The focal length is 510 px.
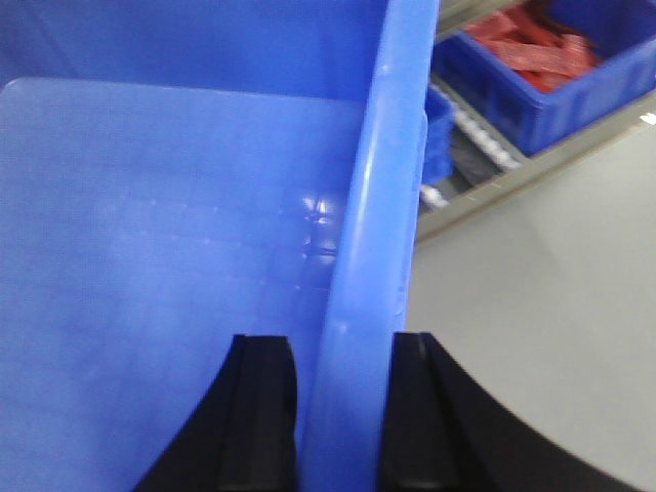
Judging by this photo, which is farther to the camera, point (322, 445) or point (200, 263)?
point (200, 263)

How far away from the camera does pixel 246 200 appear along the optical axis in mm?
313

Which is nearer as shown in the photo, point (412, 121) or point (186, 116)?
point (412, 121)

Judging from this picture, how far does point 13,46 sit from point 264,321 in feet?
0.899

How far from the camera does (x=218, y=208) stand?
1.035ft

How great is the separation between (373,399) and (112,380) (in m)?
0.205

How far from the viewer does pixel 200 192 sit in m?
0.320

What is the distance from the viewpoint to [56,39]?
0.348 m

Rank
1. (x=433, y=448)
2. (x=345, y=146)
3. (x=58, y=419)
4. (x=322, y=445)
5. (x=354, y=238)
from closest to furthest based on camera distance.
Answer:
(x=433, y=448)
(x=322, y=445)
(x=354, y=238)
(x=58, y=419)
(x=345, y=146)

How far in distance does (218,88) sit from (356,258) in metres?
0.250

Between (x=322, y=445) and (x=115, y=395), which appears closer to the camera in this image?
(x=322, y=445)

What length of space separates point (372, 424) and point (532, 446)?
0.041 metres

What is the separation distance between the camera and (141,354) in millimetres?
277

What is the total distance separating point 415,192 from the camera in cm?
13.4

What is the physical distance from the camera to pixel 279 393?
0.093m

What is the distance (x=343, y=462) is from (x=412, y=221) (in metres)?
0.058

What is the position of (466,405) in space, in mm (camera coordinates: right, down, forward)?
(23, 29, 84)

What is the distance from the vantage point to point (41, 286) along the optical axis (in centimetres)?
30.8

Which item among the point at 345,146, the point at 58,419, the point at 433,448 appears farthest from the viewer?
the point at 345,146

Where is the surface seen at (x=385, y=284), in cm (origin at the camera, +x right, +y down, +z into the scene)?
(1.4, 1.3, 11.8)

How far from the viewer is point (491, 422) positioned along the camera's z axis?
79 mm

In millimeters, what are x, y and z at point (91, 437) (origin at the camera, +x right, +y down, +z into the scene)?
(-116, 103, 251)

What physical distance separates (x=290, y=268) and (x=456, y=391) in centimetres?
20.5
